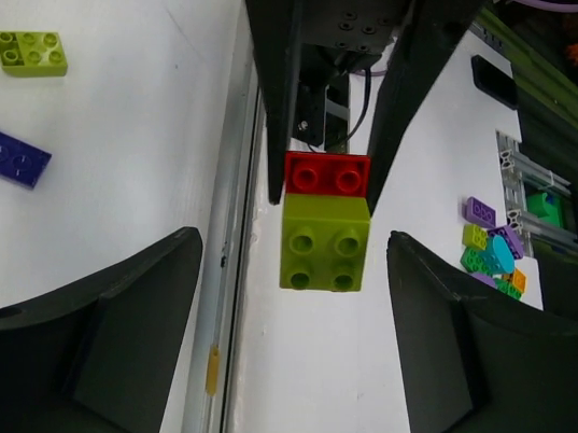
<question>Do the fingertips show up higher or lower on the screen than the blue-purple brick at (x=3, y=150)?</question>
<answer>lower</answer>
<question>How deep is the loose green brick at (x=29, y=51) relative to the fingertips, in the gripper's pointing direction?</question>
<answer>~21.9 centimetres</answer>
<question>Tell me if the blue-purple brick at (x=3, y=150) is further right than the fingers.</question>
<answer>no</answer>
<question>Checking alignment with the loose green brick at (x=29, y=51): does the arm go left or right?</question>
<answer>left</answer>
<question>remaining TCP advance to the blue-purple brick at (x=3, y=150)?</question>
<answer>~14.5 centimetres</answer>
